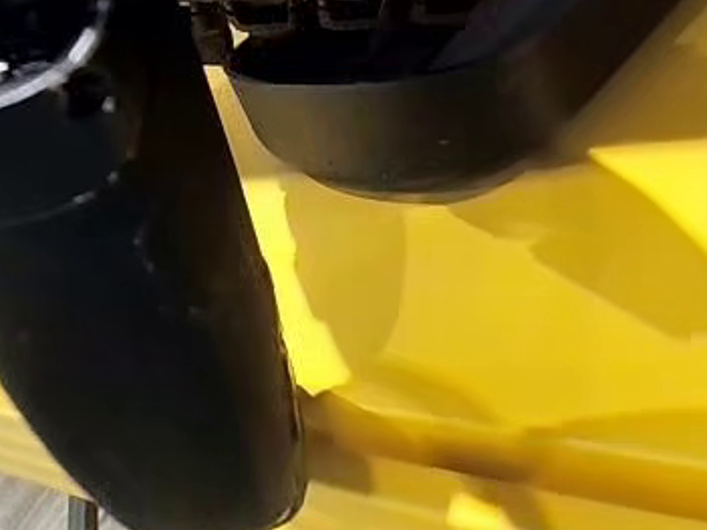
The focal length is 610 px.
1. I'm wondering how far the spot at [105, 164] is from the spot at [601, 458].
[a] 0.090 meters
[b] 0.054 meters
a
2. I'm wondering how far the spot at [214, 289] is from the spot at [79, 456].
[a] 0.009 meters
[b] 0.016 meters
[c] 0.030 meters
c
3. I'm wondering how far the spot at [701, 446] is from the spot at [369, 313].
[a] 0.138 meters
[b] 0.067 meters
b
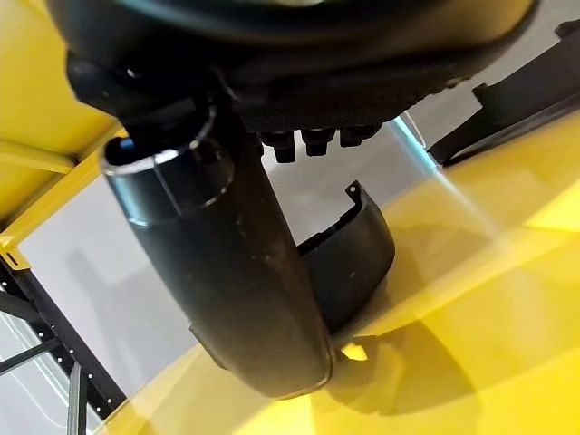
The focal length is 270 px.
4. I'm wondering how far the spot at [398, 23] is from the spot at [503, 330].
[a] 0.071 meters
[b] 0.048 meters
a
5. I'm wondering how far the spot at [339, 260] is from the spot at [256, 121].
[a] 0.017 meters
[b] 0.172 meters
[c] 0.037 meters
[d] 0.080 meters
d
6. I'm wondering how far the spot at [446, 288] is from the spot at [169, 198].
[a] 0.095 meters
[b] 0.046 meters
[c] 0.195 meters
a
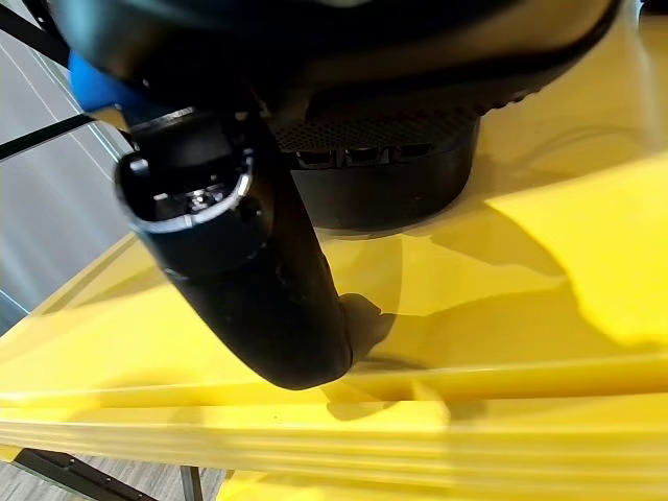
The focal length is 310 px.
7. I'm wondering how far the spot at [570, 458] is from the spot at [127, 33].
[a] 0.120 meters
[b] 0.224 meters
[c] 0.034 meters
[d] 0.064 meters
a
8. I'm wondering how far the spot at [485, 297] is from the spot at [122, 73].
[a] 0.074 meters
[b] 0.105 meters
b
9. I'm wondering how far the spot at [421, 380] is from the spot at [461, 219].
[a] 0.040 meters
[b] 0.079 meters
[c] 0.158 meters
b
